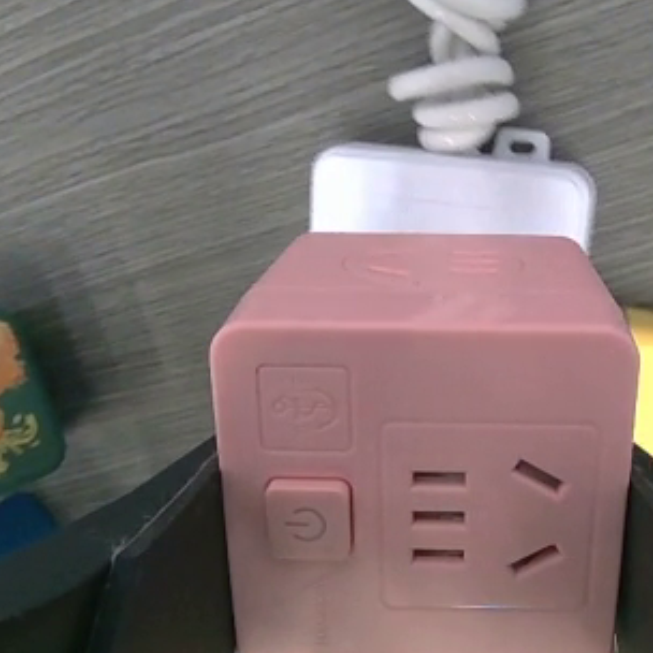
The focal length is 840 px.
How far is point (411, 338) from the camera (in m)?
0.108
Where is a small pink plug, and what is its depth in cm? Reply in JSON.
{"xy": [426, 394], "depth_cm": 11.1}
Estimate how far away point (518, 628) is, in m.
0.123
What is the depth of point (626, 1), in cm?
23.5
